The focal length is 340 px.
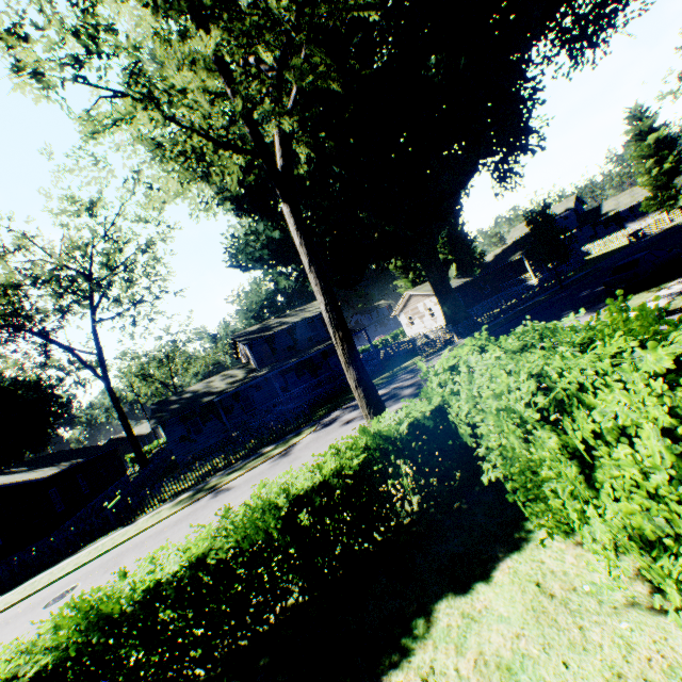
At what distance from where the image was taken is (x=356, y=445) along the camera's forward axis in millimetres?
6625

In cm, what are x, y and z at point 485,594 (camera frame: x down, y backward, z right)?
(362, -487, 206)

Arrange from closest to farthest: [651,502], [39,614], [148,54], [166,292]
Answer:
[651,502] < [39,614] < [148,54] < [166,292]

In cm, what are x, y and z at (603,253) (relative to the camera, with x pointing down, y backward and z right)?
(-1189, -4612, 3553)

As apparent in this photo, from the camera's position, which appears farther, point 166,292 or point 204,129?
point 166,292

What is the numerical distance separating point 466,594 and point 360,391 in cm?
619

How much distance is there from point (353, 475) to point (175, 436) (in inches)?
1168

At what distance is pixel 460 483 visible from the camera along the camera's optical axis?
703 centimetres

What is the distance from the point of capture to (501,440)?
5480mm

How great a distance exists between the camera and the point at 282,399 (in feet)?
97.8

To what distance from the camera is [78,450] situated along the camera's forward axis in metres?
35.8

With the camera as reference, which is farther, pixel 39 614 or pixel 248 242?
pixel 248 242

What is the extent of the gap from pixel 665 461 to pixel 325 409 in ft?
80.3

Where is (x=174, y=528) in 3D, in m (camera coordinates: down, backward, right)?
(8.04, -14.66, -7.17)

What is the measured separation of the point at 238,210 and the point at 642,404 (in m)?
28.8

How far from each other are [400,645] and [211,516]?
37.4 ft

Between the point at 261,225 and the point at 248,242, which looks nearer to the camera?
the point at 261,225

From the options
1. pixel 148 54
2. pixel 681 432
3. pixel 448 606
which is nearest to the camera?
pixel 681 432

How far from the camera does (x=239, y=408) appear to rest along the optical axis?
3319 cm

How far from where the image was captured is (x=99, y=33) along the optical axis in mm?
7023

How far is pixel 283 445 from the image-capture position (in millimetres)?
20031

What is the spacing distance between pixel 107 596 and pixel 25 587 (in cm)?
1709

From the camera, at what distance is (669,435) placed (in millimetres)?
4238
